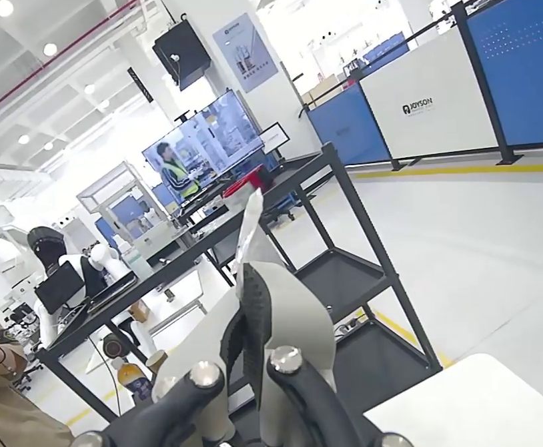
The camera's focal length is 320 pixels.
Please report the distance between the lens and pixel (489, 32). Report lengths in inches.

72.1 in

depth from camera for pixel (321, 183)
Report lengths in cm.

394.2 cm

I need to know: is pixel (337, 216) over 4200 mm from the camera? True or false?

False

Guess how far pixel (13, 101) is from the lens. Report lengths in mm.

4219 mm

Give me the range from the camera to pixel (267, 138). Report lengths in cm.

353.6 cm

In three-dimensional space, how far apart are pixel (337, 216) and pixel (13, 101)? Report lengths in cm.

450.5 cm

